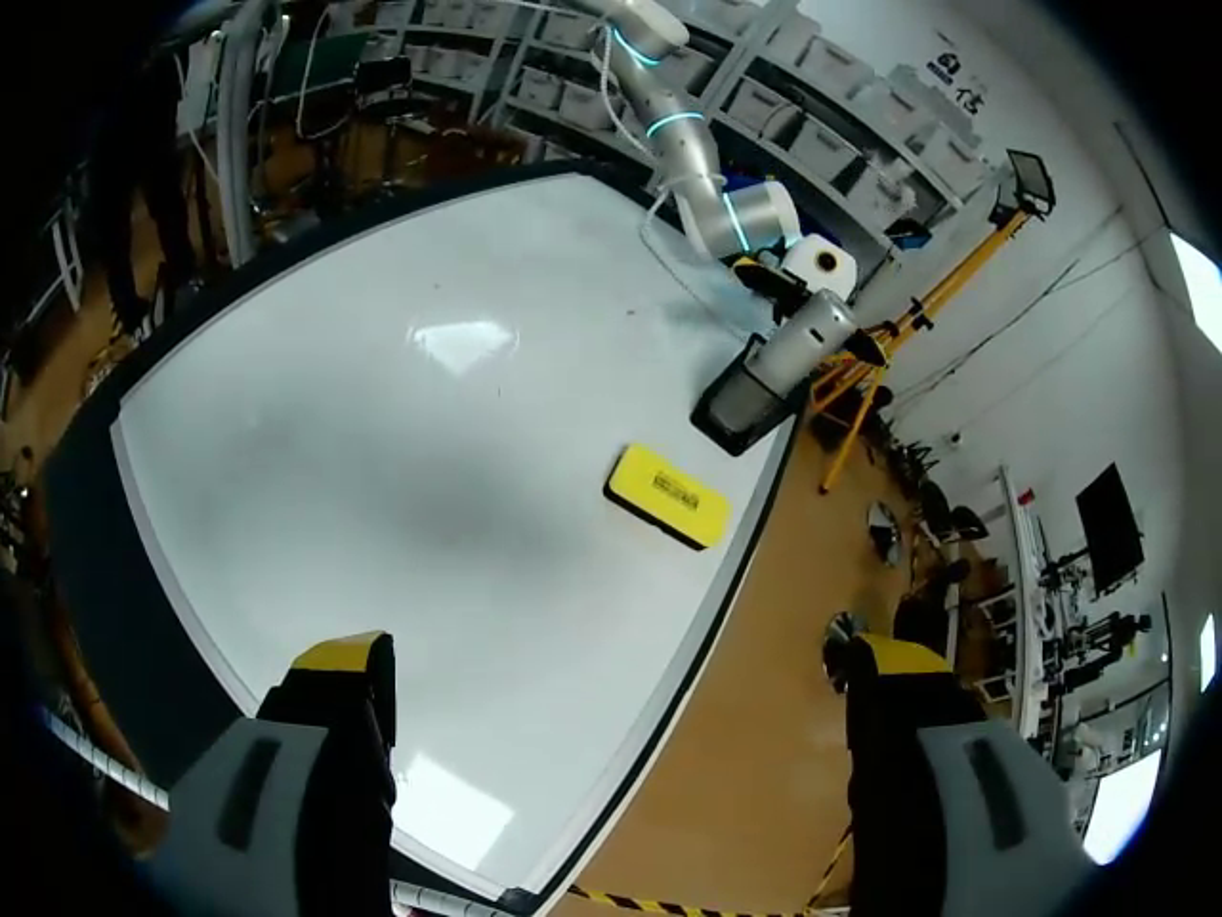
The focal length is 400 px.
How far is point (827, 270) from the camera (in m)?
0.35
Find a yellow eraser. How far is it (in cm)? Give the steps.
Position in the image: (646, 486)
Opposite edges: (616, 466), (723, 530)
Size in pixels = √((723 - 616)² + (530 - 466)²) = 125 px
Physical size ≈ 11.0 cm
Depth = focal length × physical size / size in pixels = 400 × 11.0 / 125 = 35.2 cm
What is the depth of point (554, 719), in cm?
24.1
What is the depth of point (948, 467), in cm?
225.3
